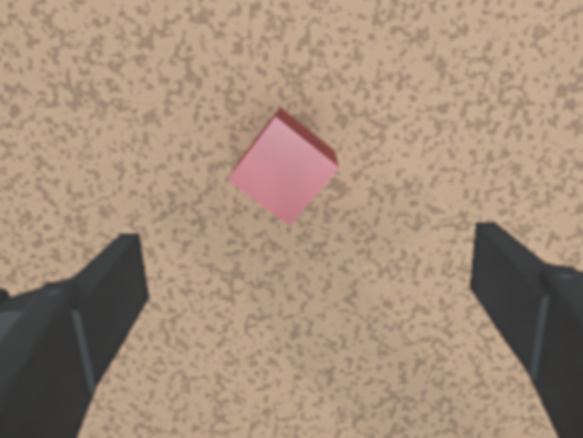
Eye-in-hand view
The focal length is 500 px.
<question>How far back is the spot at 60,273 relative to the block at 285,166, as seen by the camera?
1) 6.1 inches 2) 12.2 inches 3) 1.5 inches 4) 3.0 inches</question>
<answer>4</answer>
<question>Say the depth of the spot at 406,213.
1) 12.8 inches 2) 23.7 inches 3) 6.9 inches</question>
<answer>1</answer>
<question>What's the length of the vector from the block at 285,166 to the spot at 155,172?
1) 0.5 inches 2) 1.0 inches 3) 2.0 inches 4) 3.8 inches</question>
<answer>4</answer>
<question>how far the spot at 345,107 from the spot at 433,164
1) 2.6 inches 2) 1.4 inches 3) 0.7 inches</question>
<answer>1</answer>
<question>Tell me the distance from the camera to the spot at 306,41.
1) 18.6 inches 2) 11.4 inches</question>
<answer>2</answer>
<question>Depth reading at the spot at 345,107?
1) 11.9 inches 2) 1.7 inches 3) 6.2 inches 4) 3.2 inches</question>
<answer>1</answer>
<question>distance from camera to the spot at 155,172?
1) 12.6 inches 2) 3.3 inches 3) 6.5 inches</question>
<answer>1</answer>
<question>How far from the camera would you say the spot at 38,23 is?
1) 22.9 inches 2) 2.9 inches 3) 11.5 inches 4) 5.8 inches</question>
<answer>3</answer>
